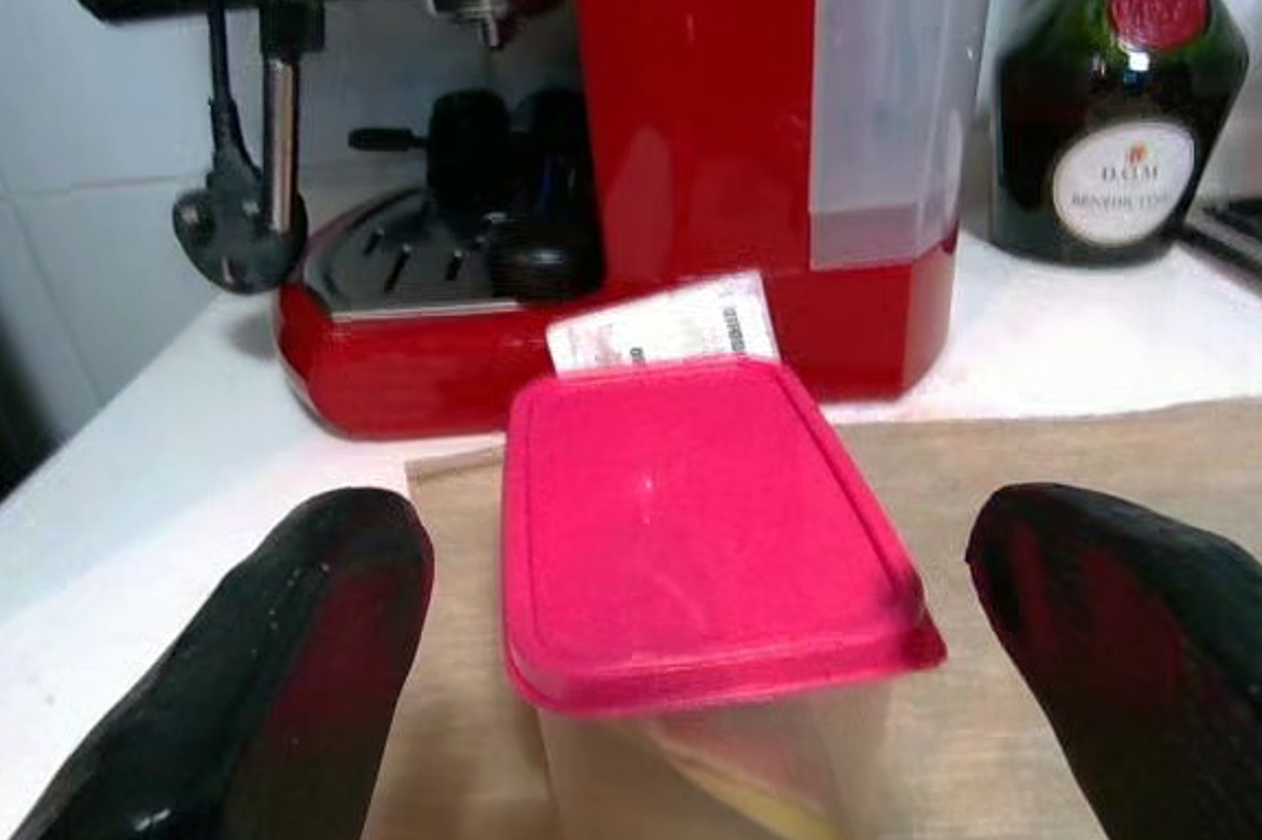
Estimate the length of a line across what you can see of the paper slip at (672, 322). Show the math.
True span ≈ 7.2 cm
Opposite edges: (547, 332), (768, 316)
Span in the image = √((768 - 547)² + (332 - 316)²) = 222 px
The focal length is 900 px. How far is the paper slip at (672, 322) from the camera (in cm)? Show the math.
Distance = focal length × true span / span in the image = 900 × 7.2 / 222 = 29.2 cm
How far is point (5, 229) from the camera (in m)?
0.498
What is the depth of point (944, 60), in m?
0.268
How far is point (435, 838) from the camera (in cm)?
17.3
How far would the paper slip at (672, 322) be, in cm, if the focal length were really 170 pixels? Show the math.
Distance = focal length × true span / span in the image = 170 × 7.2 / 222 = 5.5 cm
